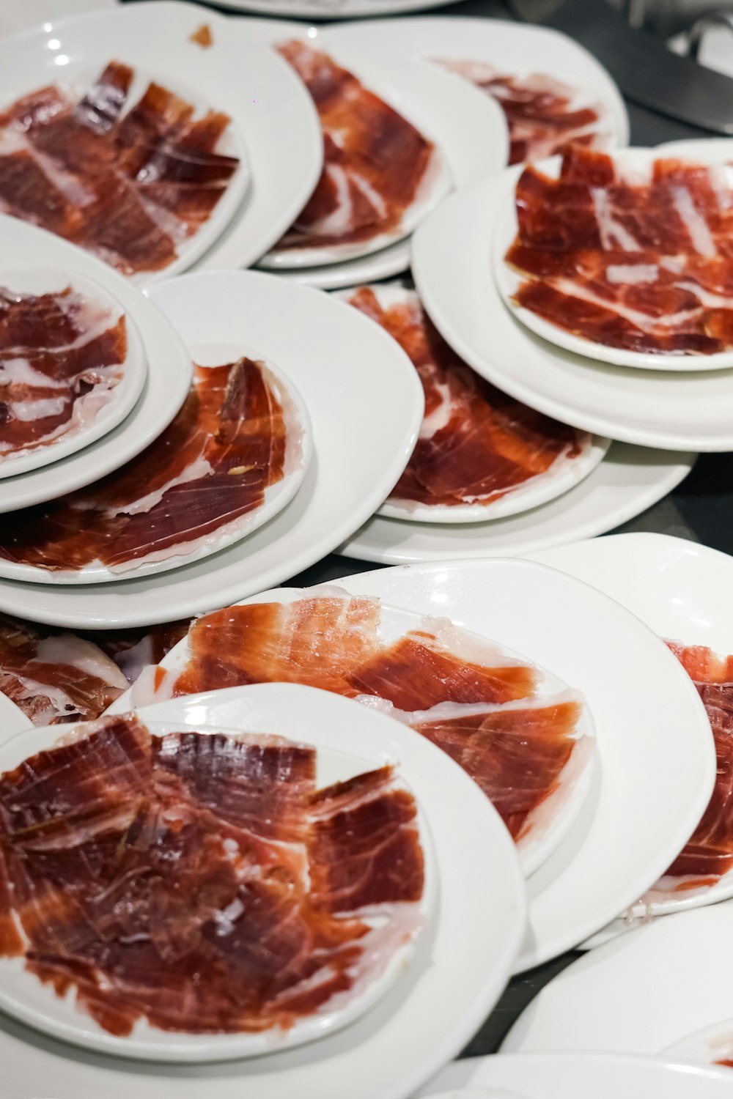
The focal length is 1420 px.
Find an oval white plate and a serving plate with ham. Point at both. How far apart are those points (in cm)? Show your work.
Oval white plate: at (620, 727), depth ~ 57.0 cm
Serving plate with ham: at (471, 431), depth ~ 69.0 cm
Gap across the image ~ 13.9 cm
Depth gap = 69.0 - 57.0 = 12.0 cm
Straight-line distance = sqrt(gap across the image**2 + depth gap**2) = sqrt(13.9**2 + 12.0**2) = 18.4 cm
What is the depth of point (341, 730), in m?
0.535
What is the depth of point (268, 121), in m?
0.801
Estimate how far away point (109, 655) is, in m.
0.630
